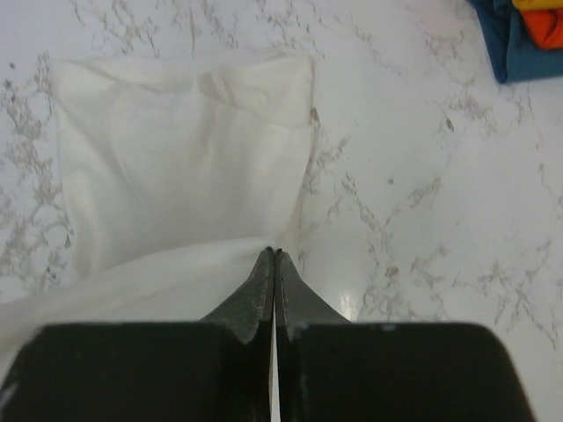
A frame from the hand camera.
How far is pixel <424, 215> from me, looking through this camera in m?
0.311 m
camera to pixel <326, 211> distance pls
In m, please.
0.313 m
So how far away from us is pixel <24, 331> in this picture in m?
0.188 m
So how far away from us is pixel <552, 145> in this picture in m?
0.319 m
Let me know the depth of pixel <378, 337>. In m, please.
0.033 m
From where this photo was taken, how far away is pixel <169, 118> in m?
0.331 m
